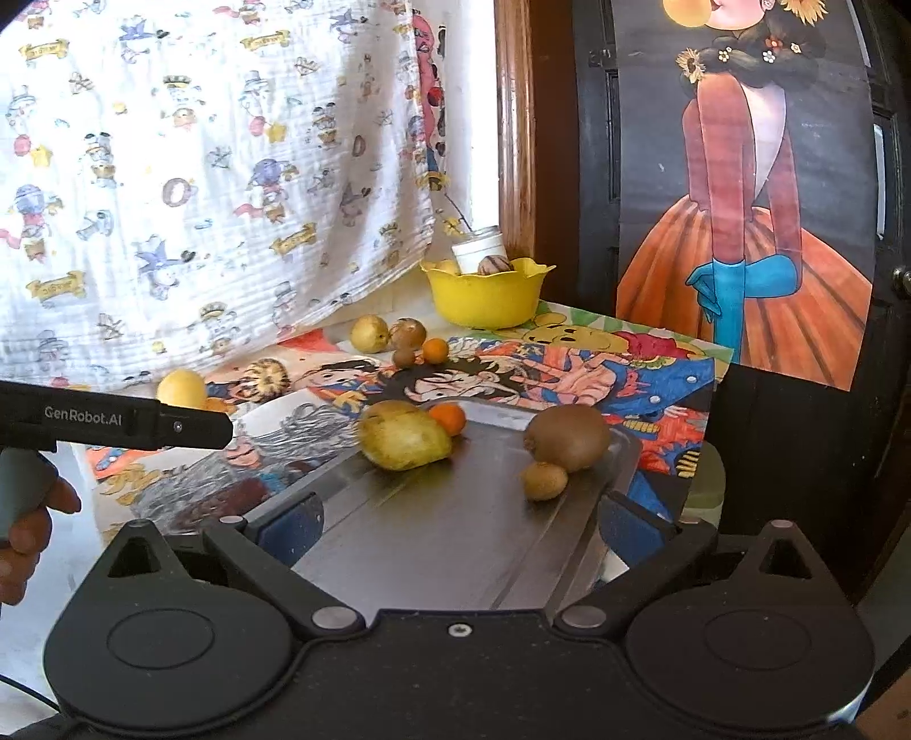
Looking at this photo, what's the depth of the pear at column 406, row 436?
Around 0.289 m
Which is the more faraway one, the desk at column 644, row 365 or the metal tray at column 456, row 547?
The desk
For my lab report, what is the width of the pear at column 406, row 436?
Around 0.058 m
